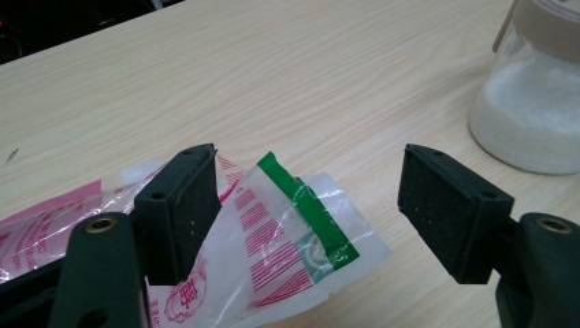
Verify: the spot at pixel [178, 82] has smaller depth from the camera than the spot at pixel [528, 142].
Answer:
no
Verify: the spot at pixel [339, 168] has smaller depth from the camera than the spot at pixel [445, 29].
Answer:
yes
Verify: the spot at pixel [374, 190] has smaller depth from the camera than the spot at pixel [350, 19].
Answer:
yes
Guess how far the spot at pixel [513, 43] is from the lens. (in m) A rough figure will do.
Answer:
0.16 m
